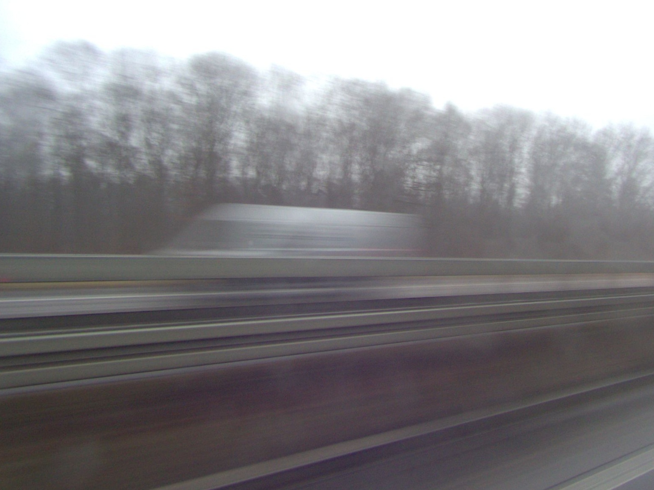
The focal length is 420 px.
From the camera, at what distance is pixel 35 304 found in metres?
3.51

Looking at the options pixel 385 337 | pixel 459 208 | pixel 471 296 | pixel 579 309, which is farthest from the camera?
pixel 459 208

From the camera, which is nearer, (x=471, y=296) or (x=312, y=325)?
(x=312, y=325)

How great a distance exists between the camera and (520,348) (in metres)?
5.34

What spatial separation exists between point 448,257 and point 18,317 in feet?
13.3

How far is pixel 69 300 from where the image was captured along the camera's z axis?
3.17 m

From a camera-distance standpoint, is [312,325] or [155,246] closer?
[155,246]

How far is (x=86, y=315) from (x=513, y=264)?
4.71 metres

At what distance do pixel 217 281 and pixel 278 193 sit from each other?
1536 inches

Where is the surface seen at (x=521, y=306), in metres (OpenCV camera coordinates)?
(2.41, 0.72, 5.01)

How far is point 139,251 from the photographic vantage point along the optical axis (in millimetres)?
3338

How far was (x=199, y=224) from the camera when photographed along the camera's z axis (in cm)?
4416

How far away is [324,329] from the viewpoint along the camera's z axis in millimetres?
3773

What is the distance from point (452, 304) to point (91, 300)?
346cm

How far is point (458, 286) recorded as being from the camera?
5.12 m

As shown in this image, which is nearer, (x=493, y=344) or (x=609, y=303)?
(x=493, y=344)

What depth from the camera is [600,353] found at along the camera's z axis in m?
4.96

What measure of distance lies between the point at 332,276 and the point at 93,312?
6.85ft

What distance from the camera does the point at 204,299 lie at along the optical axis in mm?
3931

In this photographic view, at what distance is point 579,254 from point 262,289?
4711mm

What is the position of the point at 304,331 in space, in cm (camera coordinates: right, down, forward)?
(-20, 75, 373)

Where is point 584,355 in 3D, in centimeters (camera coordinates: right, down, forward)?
(310, 128, 482)

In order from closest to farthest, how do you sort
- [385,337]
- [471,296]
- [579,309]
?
[385,337] → [471,296] → [579,309]
